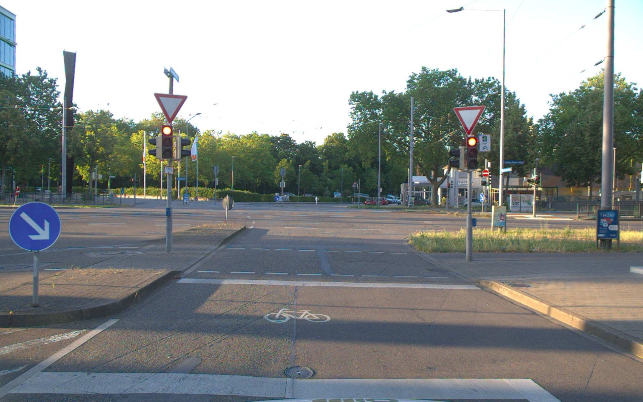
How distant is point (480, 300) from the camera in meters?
8.70

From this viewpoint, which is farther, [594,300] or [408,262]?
[408,262]

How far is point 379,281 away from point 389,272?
144 centimetres

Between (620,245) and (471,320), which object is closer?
(471,320)

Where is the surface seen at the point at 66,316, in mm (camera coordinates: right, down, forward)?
(-3113, 1355, 6465)

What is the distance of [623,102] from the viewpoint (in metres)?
69.9

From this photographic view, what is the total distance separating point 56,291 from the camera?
6927mm

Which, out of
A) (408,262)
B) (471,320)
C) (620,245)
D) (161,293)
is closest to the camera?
(471,320)

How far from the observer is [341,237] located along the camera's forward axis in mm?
20752

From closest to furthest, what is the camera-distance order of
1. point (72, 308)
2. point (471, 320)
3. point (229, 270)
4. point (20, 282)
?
point (72, 308) → point (471, 320) → point (20, 282) → point (229, 270)

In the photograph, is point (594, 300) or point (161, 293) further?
point (161, 293)

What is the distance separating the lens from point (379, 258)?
14392mm

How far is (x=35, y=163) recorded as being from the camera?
67764 mm

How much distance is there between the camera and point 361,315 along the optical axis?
7.35m

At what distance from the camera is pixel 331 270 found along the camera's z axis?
12012mm

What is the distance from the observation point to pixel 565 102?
2841 inches

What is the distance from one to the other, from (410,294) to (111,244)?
11.0 meters

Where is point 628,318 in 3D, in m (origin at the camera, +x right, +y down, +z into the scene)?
(3.81, 1.45, 6.82)

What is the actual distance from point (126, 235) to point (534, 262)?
46.4 feet

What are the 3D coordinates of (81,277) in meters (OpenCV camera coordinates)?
(-4.13, 1.29, 9.10)

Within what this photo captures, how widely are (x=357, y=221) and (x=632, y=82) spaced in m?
55.7

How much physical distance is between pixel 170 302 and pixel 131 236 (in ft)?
40.6

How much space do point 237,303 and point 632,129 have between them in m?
70.8
